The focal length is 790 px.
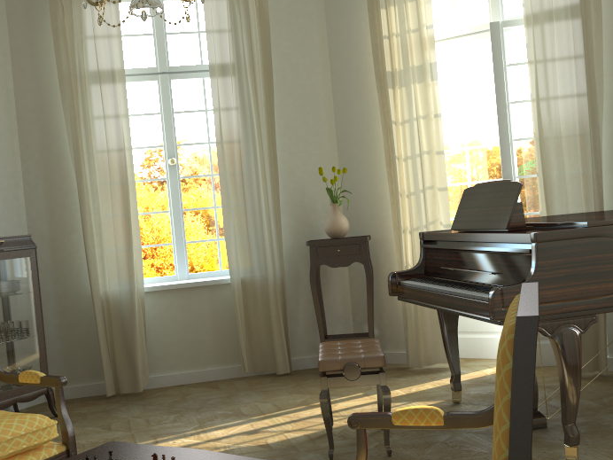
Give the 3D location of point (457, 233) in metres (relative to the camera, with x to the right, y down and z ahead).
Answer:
(0.90, 0.02, 4.74)

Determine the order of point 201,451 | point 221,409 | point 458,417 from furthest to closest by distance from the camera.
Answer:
point 221,409, point 201,451, point 458,417

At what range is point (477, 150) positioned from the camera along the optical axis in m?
6.63

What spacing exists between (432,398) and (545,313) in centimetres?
180

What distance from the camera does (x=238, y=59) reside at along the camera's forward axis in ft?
21.5

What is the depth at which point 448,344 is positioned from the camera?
530cm

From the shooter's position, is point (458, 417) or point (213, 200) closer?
point (458, 417)

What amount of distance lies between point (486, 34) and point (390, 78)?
0.87 meters

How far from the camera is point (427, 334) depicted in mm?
6465

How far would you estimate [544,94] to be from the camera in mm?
5782

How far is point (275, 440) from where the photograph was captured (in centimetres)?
473

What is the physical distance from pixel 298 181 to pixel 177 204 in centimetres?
109

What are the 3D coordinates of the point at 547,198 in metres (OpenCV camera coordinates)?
(1.73, -0.22, 5.77)

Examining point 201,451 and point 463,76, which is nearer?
point 201,451

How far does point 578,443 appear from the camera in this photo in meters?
3.95

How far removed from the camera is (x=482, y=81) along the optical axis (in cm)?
657

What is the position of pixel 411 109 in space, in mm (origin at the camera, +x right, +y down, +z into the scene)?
(841, -969, 6384)

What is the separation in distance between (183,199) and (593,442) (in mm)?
4009

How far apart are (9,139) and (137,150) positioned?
1.11 metres

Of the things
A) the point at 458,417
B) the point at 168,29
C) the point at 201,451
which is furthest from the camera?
the point at 168,29

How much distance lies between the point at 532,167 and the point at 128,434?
361cm

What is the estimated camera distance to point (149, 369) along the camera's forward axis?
6.57 meters

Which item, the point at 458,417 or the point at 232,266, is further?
the point at 232,266
